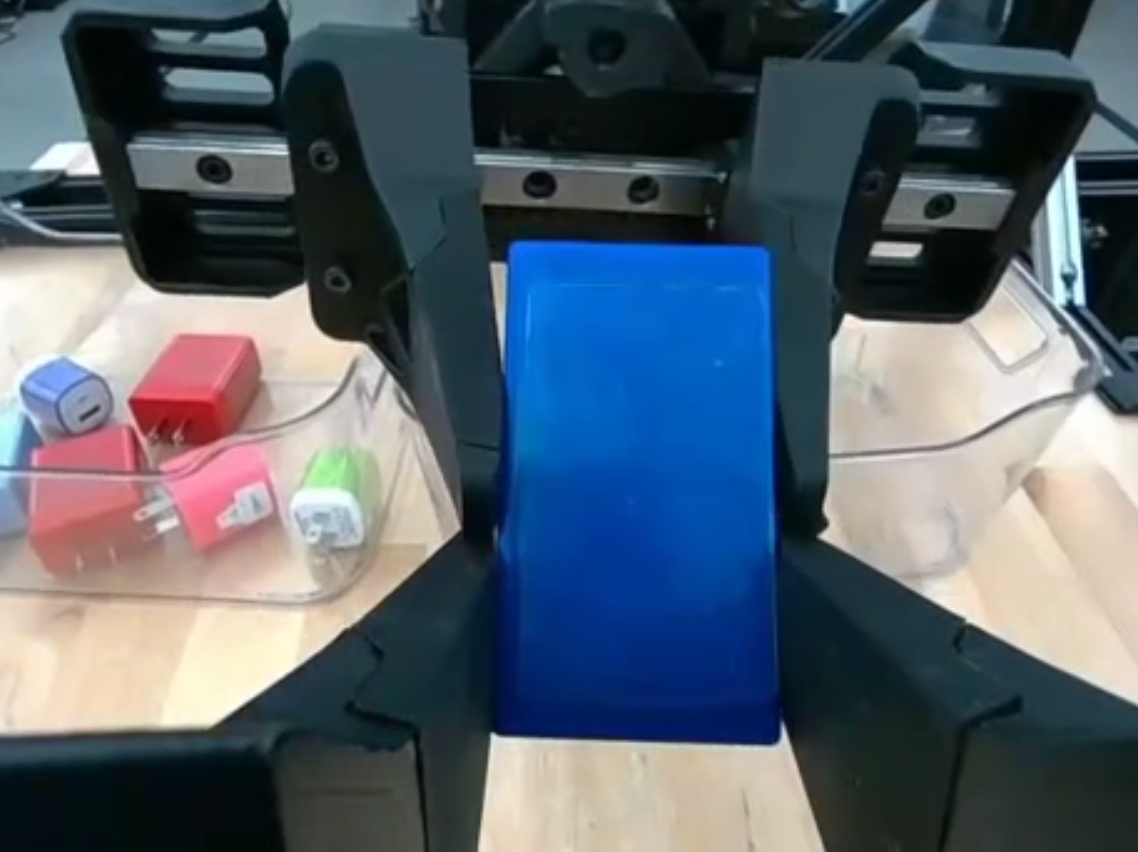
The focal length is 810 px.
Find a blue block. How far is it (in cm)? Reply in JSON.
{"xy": [638, 362], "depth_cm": 10.4}
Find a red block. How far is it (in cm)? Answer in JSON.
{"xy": [197, 389], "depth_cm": 39.3}
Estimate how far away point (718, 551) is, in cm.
9.7
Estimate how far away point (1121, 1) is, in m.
3.71
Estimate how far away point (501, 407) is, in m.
0.11
